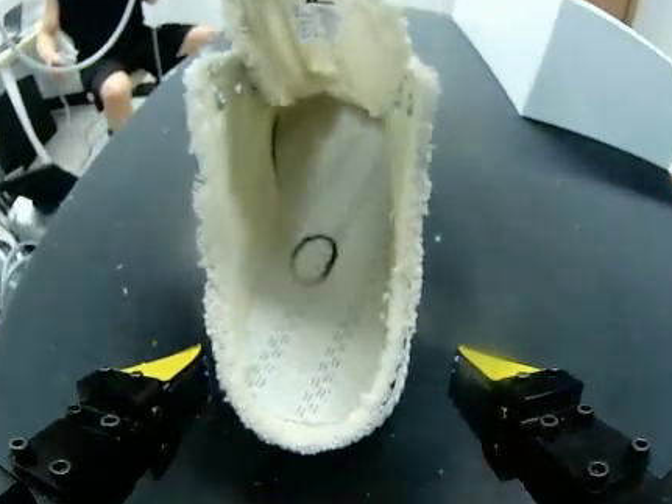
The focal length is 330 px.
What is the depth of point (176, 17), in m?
1.265
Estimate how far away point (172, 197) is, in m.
0.199
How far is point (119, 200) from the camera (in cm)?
19.7
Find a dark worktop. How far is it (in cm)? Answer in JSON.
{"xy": [565, 230], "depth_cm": 19.6}
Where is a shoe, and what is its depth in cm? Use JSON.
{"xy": [309, 180], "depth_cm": 19.7}
